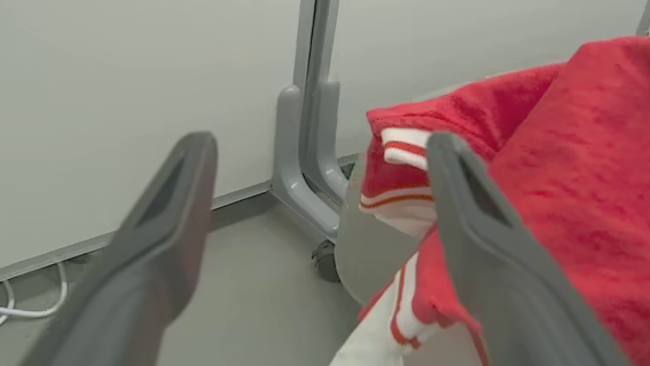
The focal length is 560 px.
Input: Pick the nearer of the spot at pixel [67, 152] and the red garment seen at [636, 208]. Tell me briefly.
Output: The nearer one is the red garment seen at [636, 208].
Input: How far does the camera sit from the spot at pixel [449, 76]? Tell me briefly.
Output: 104.6cm from the camera.
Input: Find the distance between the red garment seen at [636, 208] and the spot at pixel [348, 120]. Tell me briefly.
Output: My estimate is 79.1cm.
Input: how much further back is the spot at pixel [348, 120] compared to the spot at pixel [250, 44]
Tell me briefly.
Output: By about 21.0cm.
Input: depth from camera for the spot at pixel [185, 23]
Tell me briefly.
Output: It's about 66.7cm away.
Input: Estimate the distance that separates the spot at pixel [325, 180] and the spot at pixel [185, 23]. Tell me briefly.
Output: That's roughly 36.7cm.
